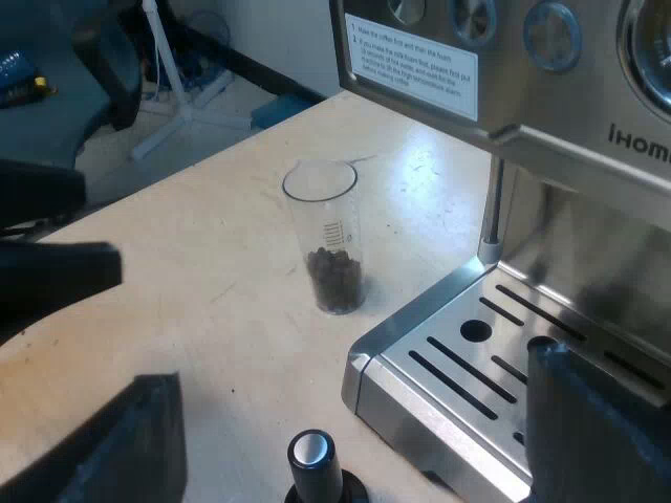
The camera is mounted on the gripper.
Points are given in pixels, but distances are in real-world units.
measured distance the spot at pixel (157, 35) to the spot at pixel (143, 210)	69.5in.
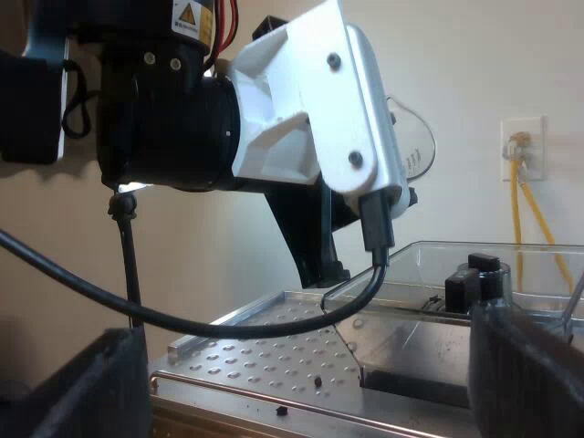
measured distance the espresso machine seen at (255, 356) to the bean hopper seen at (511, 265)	7.6in.
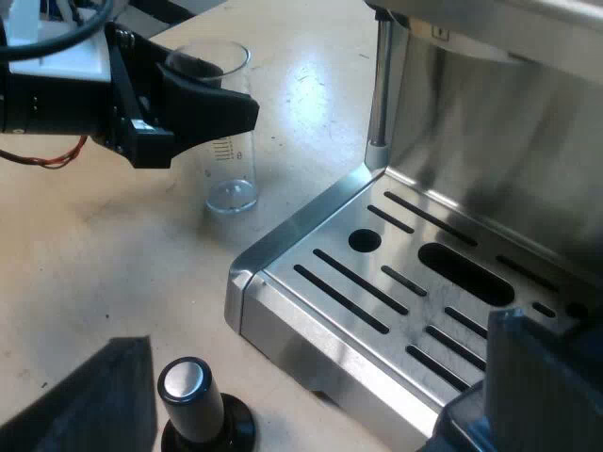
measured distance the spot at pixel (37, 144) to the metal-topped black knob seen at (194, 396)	13.7in.
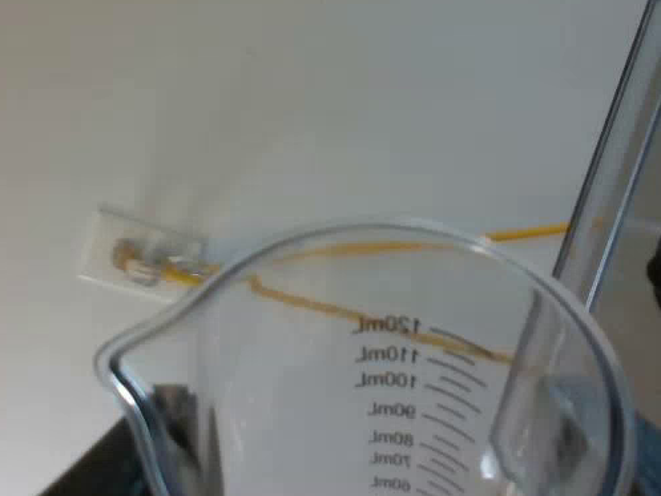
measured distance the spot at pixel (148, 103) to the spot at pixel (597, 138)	20.9in.
